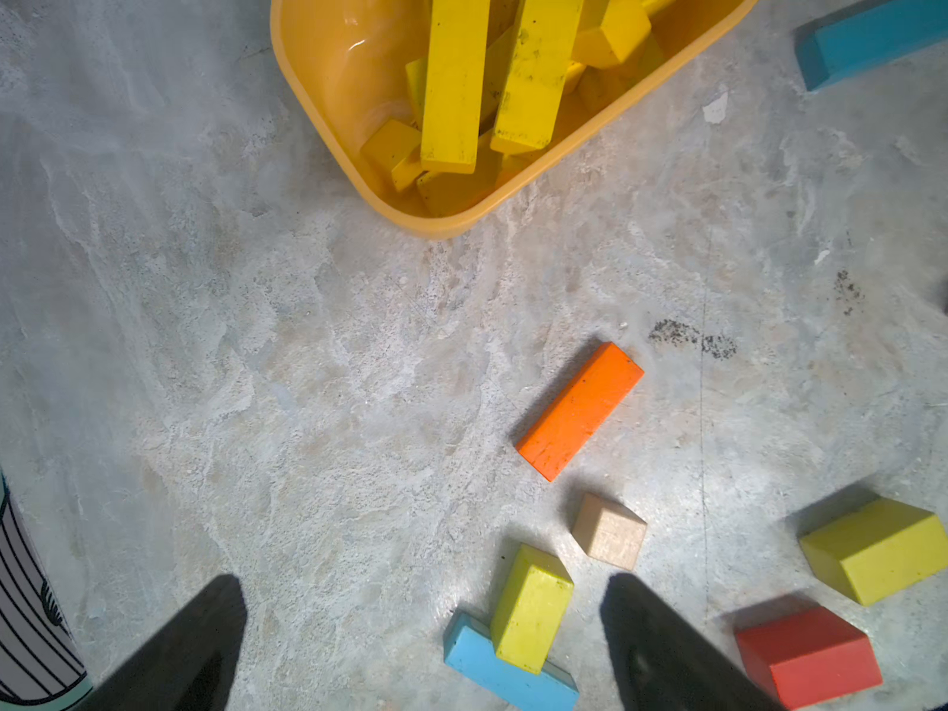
[request] Side of the orange bar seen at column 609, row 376 with respect to the end effector: left or right?
1) right
2) left
[reply] 1
[request] side-to-side offset of the blue block seen at column 897, row 28 from fingertips
1) 11 inches left
2) 11 inches right
[reply] 2
[request] What lateral and vertical jog brings the TCP onto the line toward the yellow brick seen at column 458, row 23?
1) 1 inch right, 6 inches up
2) 1 inch right, 6 inches down
[reply] 1
[request] Please give the three-axis offset from the jaws to the short yellow block seen at column 538, row 588.
1) 3 inches left, 5 inches up, 4 inches forward
2) 3 inches right, 5 inches up, 4 inches forward
3) 3 inches left, 5 inches down, 4 inches forward
4) 3 inches right, 5 inches down, 4 inches forward
[reply] 4
[request] The blue block seen at column 897, row 28: how far above or below the gripper axis, as the wrist camera sees it?
1) 6 inches up
2) 6 inches down
[reply] 1
[request] how far in front of the tool tip is the yellow brick seen at column 458, row 23, along the approach
1) 8 inches
2) 5 inches
[reply] 1
[request] Along the line the hand is pointing, how far ahead of the fingertips does the orange bar lie?
1) 6 inches
2) 4 inches
3) 10 inches
[reply] 1
